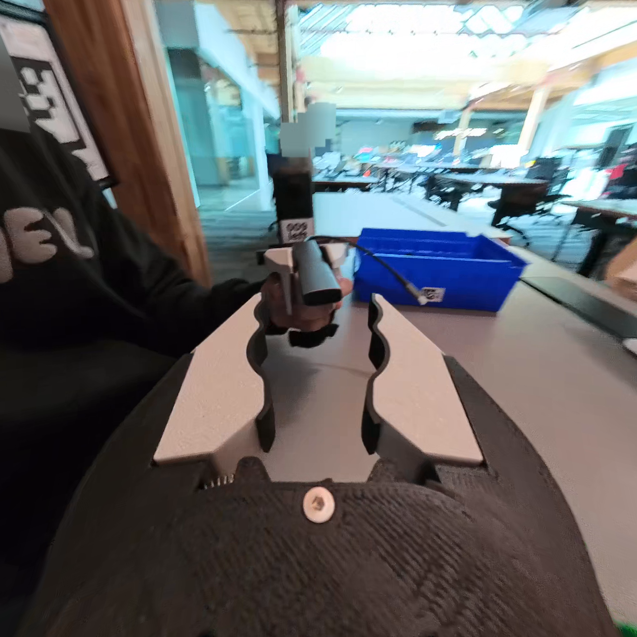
The distance between the lens and the point at x=330, y=59 is 496 centimeters.
The z-distance from the camera to the point at x=542, y=12 is 354 centimeters.
The distance between the lens and the point at x=59, y=460 is 25 centimeters.
